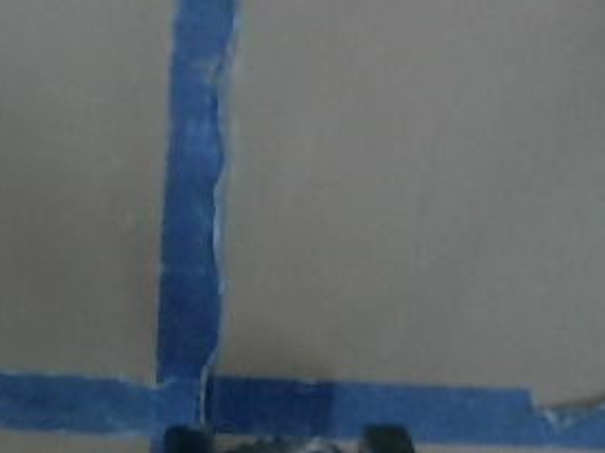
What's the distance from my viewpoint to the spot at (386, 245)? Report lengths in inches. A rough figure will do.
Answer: 6 inches
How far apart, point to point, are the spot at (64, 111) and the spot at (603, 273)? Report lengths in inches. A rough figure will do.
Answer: 3 inches
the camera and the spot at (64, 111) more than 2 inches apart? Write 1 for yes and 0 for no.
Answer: 1
